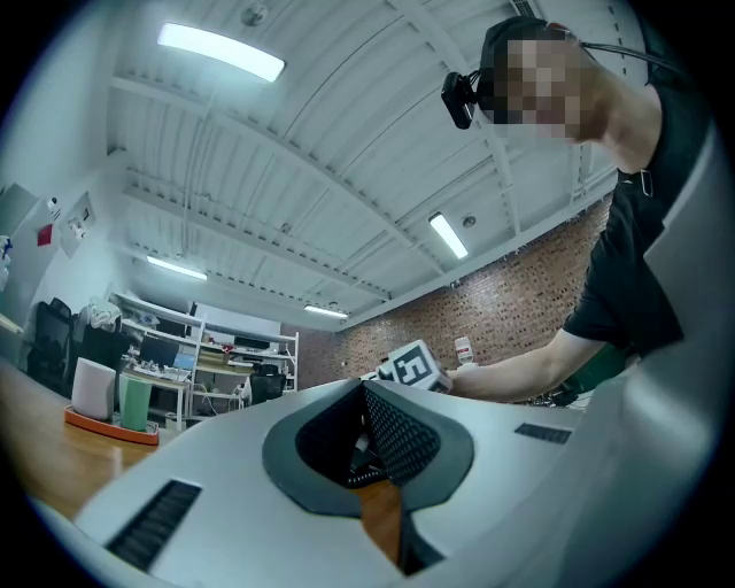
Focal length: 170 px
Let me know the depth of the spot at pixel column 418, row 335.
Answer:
370.3 centimetres
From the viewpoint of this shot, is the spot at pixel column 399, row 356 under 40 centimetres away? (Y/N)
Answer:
Y
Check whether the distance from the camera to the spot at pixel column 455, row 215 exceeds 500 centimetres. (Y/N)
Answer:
N
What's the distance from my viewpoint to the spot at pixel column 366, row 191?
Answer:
208.3 centimetres
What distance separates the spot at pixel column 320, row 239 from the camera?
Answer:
273.3 centimetres
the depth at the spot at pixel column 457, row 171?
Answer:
185.6 centimetres
